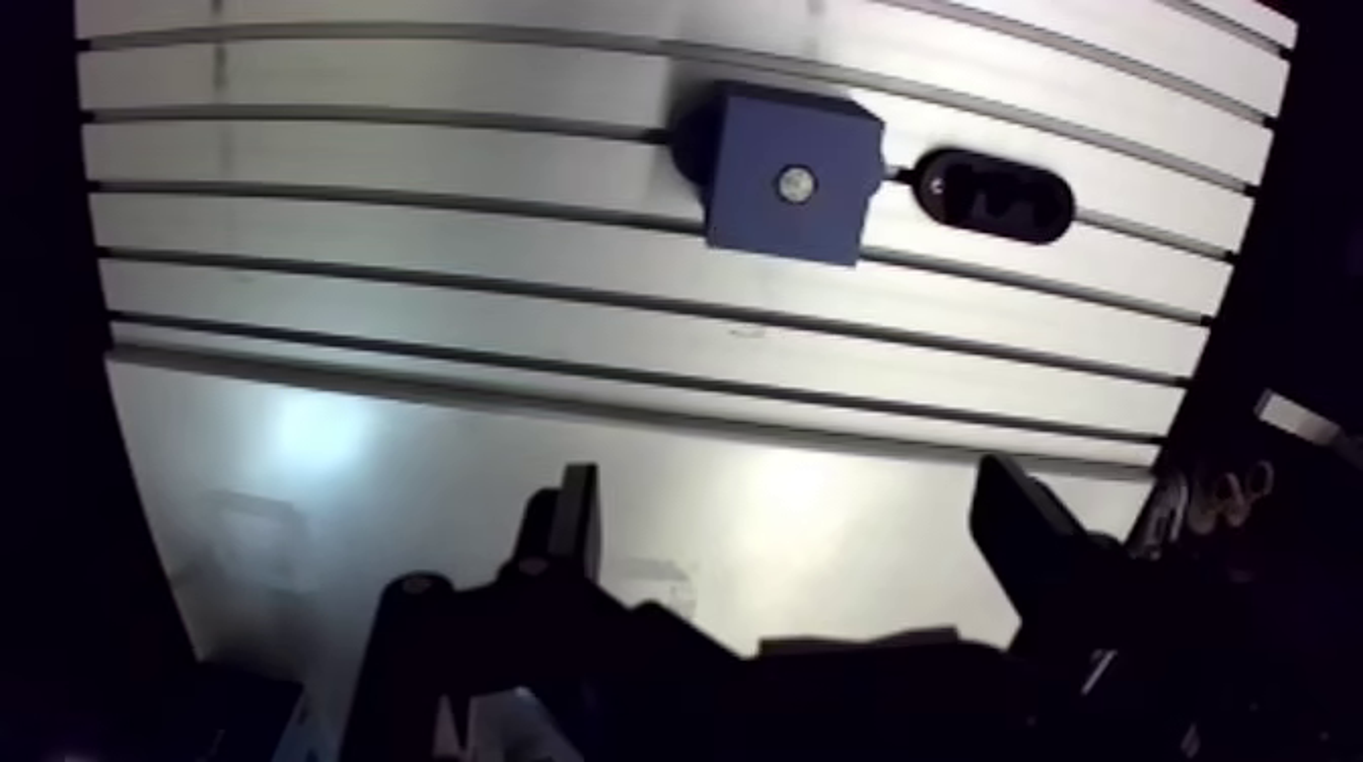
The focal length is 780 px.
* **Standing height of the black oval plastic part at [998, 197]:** 1.3 inches
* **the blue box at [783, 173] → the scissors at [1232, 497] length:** 74.9 inches
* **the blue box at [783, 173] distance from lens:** 13.6 inches
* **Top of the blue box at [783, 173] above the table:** 2.8 inches
